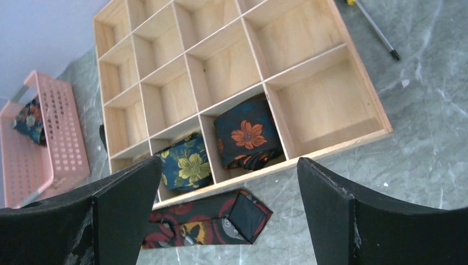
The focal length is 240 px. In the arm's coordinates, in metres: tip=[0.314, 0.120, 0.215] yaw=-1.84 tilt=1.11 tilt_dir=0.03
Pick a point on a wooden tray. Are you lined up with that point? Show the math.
Wooden tray: at (193, 55)
Going straight down, the gripper lands at: (310, 166)
Error right in the picture: about -0.174 m
Error up in the picture: about 0.184 m
Picture right, in the arm's axes = (cos(yaw), sin(yaw)) = (cos(-1.84), sin(-1.84)) = (-0.266, -0.964)
Picture up, in the arm's axes = (-sin(yaw), cos(yaw)) = (0.964, -0.266)
Move = error right * picture right + error up * picture up = -0.174 * (-0.266, -0.964) + 0.184 * (0.964, -0.266) = (0.224, 0.119) m
New position = tip + move = (0.314, 0.120) + (0.224, 0.119) = (0.538, 0.239) m
Length of the move = sqrt(0.224^2 + 0.119^2) = 0.254 m
Lined up (within 0.02 m)? 0.254 >= 0.02, so no
